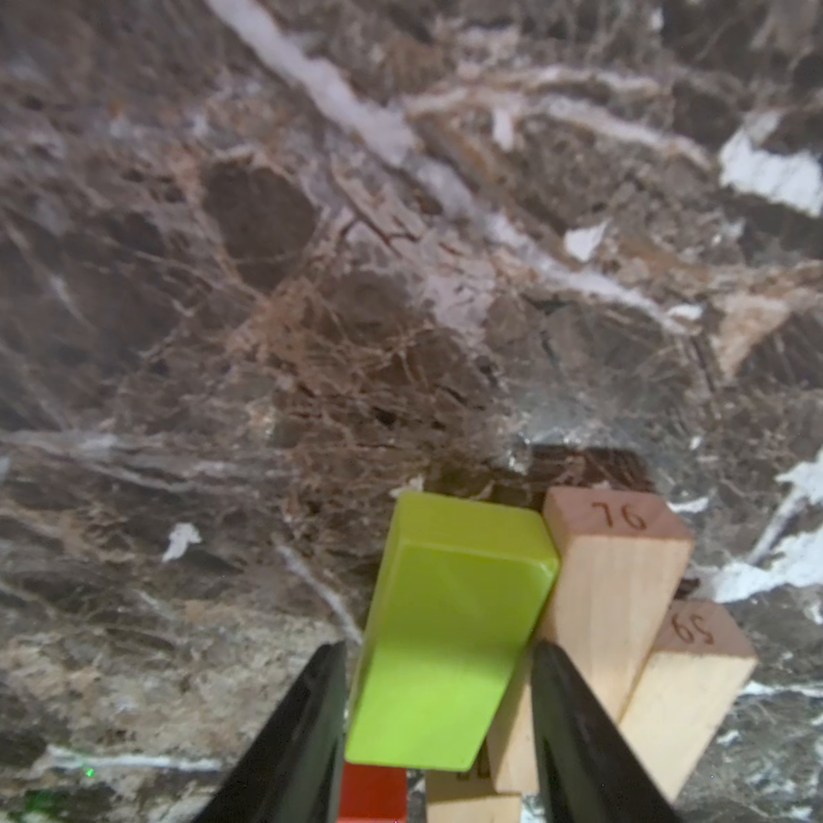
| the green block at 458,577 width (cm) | 3.0 |
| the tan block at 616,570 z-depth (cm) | 8.6 |
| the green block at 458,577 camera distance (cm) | 8.0 |
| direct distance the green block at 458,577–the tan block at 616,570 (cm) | 3.0 |
